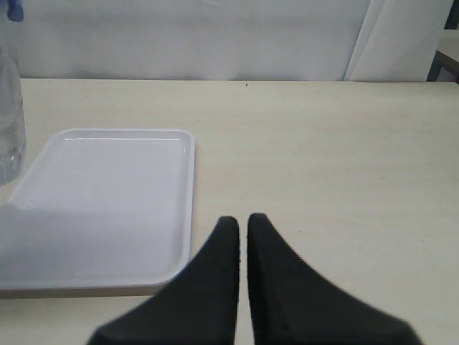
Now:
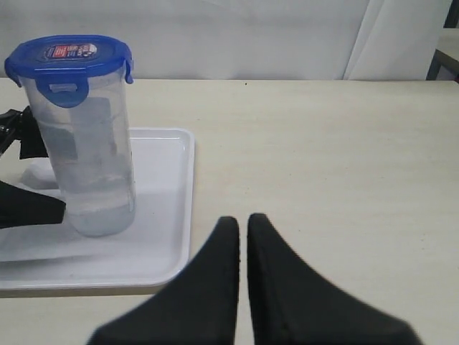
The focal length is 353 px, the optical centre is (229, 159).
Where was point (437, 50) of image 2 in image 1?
[437, 51]
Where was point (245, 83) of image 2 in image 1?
[246, 84]
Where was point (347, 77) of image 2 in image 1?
[347, 79]
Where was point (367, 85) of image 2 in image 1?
[367, 87]
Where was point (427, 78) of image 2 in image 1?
[427, 79]
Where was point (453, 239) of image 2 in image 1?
[453, 240]
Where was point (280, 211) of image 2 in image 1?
[280, 212]
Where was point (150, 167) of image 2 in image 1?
[151, 167]
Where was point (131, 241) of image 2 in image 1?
[132, 242]
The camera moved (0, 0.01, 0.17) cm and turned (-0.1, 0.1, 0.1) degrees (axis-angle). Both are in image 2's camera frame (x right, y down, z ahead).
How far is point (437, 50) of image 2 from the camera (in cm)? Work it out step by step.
In image 1: (437, 51)
Lens distortion: small
With the camera's turn undone = (437, 51) rotated by (0.1, -0.1, -0.1) degrees = (436, 50)
Disparity in x = 436 − 437 = -1 px, too small to triangulate
Estimated depth ≈ 76.7 cm
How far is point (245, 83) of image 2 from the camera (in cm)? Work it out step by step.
In image 1: (246, 84)
Lens distortion: small
With the camera's turn undone = (246, 84) rotated by (0.1, -0.1, -0.1) degrees = (245, 83)
Disparity in x = 245 − 245 = 0 px, too small to triangulate
Estimated depth ≈ 72.7 cm
